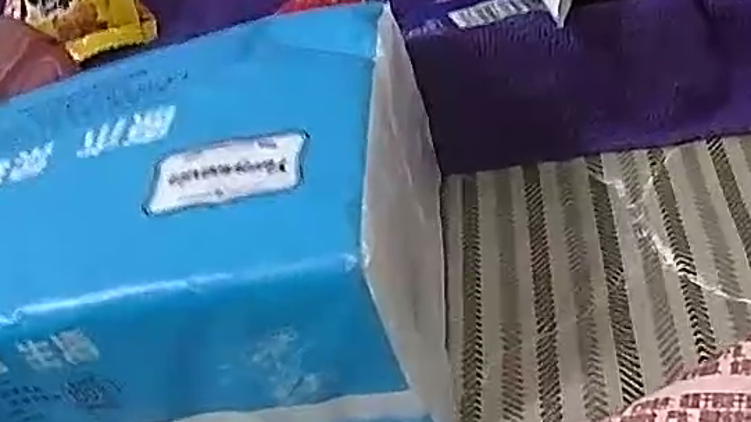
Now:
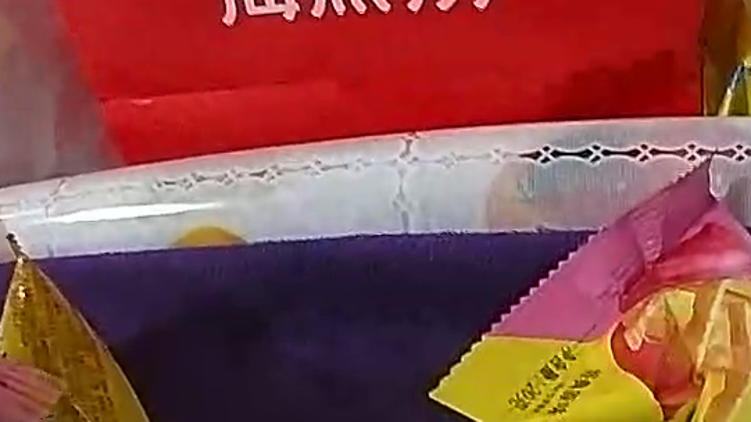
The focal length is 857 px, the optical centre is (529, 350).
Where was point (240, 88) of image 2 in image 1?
out of view
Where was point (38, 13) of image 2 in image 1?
out of view
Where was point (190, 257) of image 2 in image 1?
out of view
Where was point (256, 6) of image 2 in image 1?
out of view
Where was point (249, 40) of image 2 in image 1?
out of view
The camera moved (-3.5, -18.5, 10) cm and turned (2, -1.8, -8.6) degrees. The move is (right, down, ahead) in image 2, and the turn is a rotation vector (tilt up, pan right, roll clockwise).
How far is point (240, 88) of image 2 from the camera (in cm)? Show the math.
In image 1: out of view, so can't triangulate
Depth by eye ≈ 28.0 cm
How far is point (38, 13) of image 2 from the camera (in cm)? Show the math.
In image 1: out of view, so can't triangulate
Depth by eye ≈ 29.4 cm
